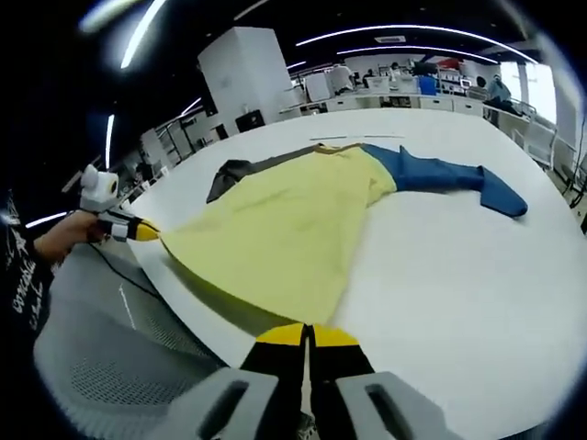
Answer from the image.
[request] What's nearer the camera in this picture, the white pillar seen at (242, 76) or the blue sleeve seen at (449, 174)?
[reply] The blue sleeve
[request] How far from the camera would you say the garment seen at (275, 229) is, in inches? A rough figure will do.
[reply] About 10 in
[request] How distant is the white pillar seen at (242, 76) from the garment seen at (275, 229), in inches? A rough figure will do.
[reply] About 122 in
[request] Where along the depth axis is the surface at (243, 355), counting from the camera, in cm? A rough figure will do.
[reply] About 13 cm
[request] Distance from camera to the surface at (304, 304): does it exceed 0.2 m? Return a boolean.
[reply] False
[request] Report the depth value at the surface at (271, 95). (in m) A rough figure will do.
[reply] About 2.57 m
